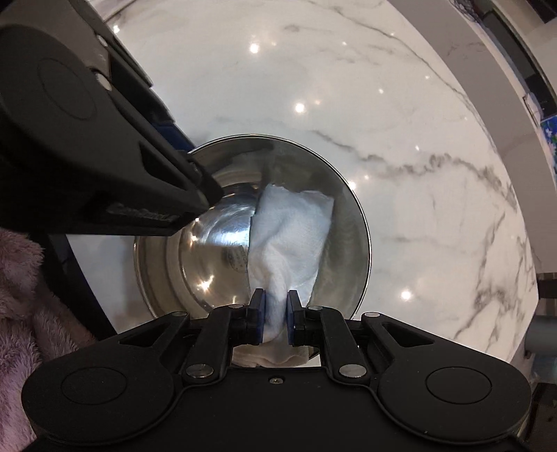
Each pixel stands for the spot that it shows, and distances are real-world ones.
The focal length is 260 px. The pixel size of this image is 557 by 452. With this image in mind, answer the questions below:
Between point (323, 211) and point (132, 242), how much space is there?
0.140 meters

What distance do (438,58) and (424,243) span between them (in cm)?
33.7

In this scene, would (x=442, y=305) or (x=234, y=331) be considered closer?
(x=234, y=331)

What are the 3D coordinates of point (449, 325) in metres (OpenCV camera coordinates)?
(0.200, 0.107, 0.241)

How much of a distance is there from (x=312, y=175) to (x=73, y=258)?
195 mm

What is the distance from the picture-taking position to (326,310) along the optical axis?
0.097 metres

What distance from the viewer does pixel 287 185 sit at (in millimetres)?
140

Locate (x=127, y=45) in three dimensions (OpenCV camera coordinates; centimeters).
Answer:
(-15.7, -19.8, 18.4)

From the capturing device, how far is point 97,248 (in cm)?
16.7

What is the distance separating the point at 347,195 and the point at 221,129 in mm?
124

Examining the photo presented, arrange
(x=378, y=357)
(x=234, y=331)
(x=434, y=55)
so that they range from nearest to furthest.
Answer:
1. (x=378, y=357)
2. (x=234, y=331)
3. (x=434, y=55)

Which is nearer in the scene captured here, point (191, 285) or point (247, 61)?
point (191, 285)

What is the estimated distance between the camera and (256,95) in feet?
0.691

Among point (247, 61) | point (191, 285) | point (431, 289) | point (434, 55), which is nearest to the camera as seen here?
point (191, 285)

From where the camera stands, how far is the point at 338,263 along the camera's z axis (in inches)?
5.26

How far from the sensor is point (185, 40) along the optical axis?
199 millimetres

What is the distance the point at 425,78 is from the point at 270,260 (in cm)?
35.0

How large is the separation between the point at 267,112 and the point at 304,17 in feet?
0.556

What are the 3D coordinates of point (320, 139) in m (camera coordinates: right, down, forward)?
(0.039, -0.085, 0.221)

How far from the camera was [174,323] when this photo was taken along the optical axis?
0.079 metres

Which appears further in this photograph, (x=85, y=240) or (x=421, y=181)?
(x=421, y=181)

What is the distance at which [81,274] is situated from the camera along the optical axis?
16.7cm

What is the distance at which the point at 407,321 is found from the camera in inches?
8.86
